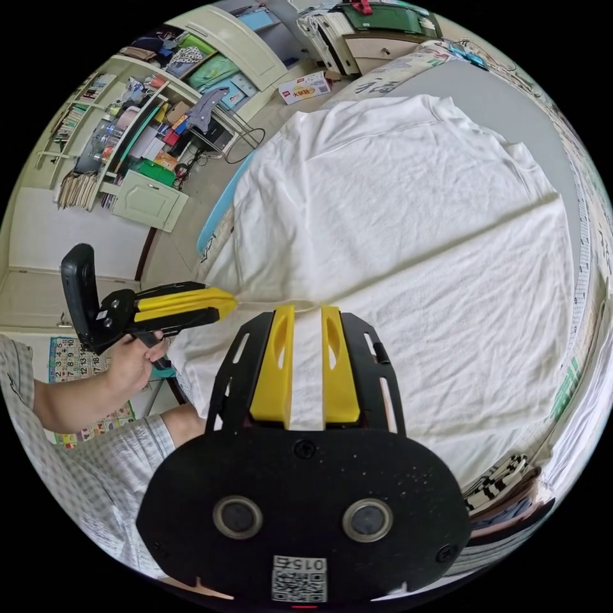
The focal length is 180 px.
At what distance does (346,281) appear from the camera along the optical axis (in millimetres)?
177

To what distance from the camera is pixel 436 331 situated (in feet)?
0.45

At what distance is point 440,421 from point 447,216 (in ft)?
0.66

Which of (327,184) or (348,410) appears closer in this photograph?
(348,410)

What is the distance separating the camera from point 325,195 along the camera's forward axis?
0.624 ft

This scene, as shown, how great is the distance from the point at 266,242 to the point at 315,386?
0.18m

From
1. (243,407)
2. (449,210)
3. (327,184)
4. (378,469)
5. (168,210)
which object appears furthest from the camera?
(168,210)

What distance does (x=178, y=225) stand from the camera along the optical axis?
1.17m

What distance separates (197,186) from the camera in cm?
108.5

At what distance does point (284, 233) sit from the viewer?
0.21m

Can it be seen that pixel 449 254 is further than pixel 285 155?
No

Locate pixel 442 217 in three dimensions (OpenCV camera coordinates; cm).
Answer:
(13.3, -9.4, 13.5)

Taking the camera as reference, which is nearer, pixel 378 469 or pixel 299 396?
pixel 378 469

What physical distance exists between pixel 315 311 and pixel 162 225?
5.470 feet

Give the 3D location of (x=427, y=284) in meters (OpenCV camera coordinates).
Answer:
(0.107, -0.025, 0.141)

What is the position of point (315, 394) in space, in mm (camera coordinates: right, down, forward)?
(7, 86, 178)

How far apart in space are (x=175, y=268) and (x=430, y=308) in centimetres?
154.4

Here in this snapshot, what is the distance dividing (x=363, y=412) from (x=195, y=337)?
29.3cm

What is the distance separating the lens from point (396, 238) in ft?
0.51

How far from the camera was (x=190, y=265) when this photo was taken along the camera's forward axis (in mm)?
1046

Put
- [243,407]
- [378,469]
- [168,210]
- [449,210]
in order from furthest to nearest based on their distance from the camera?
[168,210], [449,210], [243,407], [378,469]

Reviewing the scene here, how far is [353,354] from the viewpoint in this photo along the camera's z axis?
82 millimetres

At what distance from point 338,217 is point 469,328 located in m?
0.17
